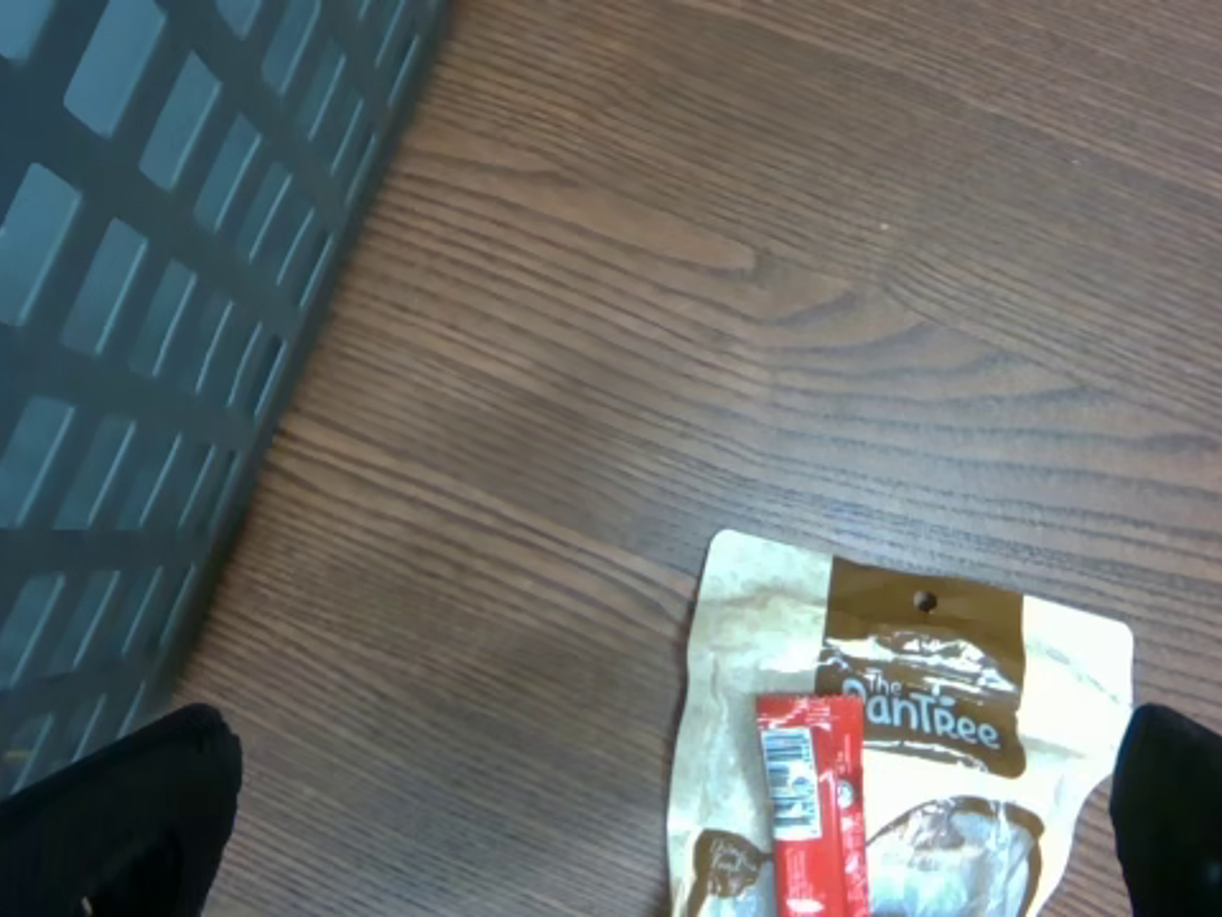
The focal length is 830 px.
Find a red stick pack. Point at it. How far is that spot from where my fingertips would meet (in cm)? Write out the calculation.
Where the fingertips would meet: at (655, 753), depth ~ 9.5 cm
Red stick pack: at (808, 724), depth ~ 26.1 cm
Ahead = object depth - fingertip depth = 26.1 - 9.5 = 16.6 cm
Right of the fingertips ~ 4.7 cm
Down from the fingertips ~ 4.9 cm
Total distance = sqrt(ahead**2 + right**2 + down**2) = sqrt(16.6**2 + 4.7**2 + 4.9**2) = 17.9 cm
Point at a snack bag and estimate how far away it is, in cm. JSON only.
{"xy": [983, 673], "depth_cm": 27.7}
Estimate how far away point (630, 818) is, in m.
0.285
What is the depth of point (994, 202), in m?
0.317
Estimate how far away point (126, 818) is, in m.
0.074
